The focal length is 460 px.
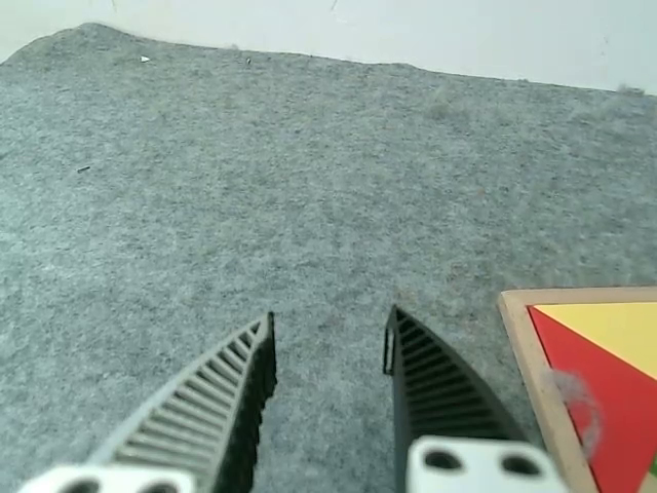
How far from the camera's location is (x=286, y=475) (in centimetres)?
18.6

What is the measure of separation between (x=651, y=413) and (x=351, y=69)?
34.5 centimetres

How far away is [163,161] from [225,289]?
0.130 metres

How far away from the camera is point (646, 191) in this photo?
0.299 meters

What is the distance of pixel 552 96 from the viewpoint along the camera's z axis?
0.382 meters

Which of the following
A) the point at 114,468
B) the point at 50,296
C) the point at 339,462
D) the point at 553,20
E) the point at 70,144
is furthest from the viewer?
the point at 553,20

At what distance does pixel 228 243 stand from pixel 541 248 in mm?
182

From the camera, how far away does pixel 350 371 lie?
217 millimetres

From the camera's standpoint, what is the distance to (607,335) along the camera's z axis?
21.6cm

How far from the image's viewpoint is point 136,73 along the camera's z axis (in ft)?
1.382

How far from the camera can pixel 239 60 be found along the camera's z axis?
1.439ft

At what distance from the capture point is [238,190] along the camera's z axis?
1.012ft

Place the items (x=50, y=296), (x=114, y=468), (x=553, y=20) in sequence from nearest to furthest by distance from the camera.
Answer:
(x=114, y=468) → (x=50, y=296) → (x=553, y=20)

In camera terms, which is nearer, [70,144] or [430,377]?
[430,377]

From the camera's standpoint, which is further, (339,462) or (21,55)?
(21,55)

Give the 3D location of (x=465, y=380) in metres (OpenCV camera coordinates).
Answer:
(0.029, 0.028, 0.098)

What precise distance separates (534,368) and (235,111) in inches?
11.36

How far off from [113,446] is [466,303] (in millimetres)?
195

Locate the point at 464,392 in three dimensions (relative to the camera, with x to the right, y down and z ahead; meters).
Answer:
(0.028, 0.030, 0.095)

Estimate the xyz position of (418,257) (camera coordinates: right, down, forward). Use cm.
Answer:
(5.2, 0.6, 26.4)

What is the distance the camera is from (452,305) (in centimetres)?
24.1

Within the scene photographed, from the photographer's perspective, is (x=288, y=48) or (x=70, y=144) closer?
(x=70, y=144)

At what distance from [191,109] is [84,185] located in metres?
0.110
